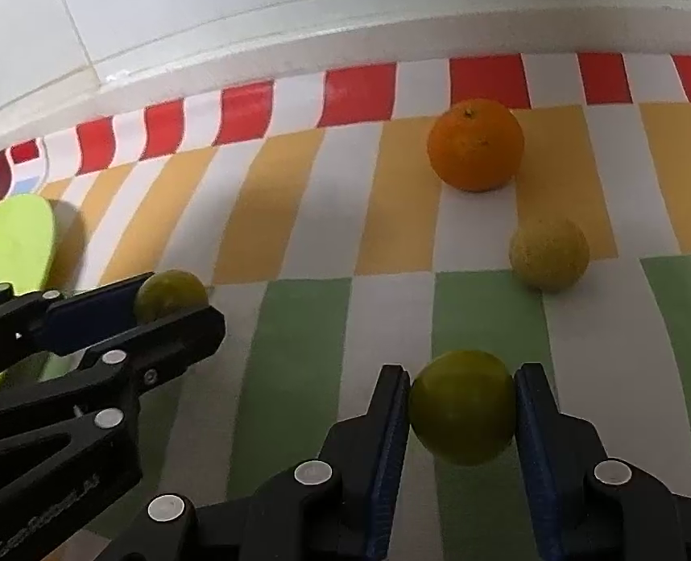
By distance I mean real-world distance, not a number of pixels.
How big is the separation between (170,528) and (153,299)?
110 millimetres

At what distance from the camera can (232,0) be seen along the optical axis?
272 millimetres

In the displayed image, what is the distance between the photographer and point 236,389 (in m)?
0.18

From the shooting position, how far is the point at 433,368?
0.386ft

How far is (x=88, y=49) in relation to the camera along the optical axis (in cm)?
30.8

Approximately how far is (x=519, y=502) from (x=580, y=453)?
0.177 feet

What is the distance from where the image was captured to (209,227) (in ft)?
0.80

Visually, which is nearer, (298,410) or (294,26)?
(298,410)

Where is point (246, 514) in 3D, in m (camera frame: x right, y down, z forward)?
(-0.020, 0.042, 0.082)

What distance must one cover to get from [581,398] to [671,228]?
0.281 feet

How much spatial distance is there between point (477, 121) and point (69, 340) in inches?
7.03

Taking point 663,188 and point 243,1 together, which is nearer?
point 663,188

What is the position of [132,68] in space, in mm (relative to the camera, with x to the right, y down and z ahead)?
(-163, -146, 316)

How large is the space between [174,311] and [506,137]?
146 mm

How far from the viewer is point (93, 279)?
24.7cm

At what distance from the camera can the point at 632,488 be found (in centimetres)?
6.7

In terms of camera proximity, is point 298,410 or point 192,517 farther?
point 298,410

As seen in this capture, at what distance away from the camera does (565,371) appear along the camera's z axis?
0.15 metres

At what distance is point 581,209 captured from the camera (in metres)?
0.19

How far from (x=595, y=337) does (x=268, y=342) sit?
119mm

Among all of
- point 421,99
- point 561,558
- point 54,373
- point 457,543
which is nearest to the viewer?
point 561,558

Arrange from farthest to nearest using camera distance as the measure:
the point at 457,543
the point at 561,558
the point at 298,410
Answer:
the point at 298,410, the point at 457,543, the point at 561,558

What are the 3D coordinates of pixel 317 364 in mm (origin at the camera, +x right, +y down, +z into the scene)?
(-10, 30, 176)
